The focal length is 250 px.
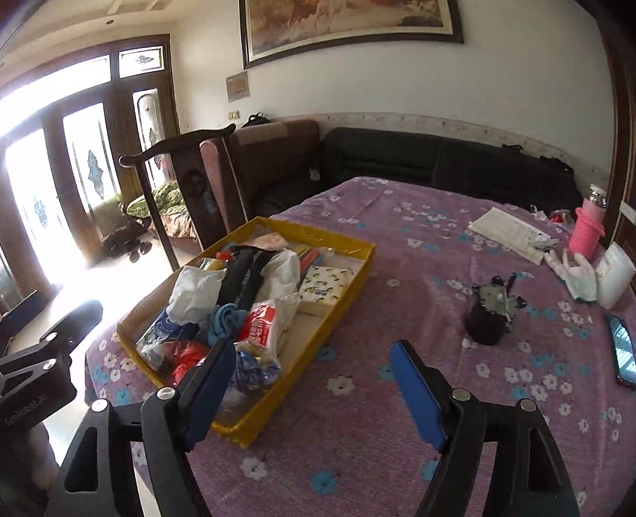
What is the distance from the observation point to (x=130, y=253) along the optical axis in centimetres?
216.2

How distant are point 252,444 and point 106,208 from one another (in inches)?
125.99

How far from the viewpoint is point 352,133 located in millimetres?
1612

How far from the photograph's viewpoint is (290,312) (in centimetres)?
27.0

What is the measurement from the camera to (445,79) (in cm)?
120.9

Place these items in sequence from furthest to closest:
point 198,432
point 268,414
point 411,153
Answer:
point 411,153 > point 268,414 > point 198,432

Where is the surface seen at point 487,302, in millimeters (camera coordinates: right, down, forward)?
(194, 47, 239)

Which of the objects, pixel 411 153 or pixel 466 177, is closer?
pixel 466 177

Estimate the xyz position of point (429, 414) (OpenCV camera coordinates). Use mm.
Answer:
(37, 50, 65)

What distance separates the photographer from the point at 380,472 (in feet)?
0.487

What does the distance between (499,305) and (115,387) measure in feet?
1.512

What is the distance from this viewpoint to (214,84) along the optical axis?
2.123 metres

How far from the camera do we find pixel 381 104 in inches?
60.97

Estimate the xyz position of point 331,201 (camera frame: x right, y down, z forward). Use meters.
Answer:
(0.034, -0.144, 0.629)

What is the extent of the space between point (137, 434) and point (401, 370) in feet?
0.329

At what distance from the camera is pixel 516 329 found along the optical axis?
10.03 inches

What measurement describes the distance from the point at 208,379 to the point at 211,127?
3101mm

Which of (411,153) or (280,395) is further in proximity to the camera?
(411,153)

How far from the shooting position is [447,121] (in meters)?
1.362

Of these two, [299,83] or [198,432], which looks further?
[299,83]

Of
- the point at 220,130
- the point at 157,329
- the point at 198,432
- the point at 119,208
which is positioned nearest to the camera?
the point at 198,432

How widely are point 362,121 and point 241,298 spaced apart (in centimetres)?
180.4

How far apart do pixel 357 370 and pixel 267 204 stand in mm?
1347
